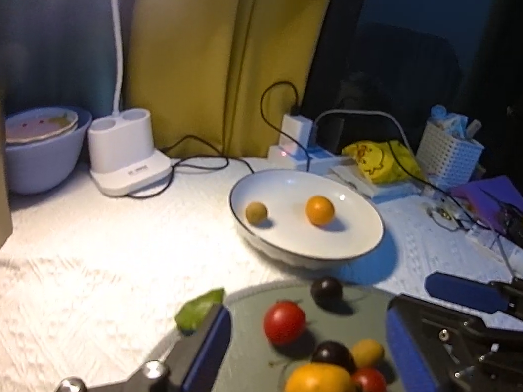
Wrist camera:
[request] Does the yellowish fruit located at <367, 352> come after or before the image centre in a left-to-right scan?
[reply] after
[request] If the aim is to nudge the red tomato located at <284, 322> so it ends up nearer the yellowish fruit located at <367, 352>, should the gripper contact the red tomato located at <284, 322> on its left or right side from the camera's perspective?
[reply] left
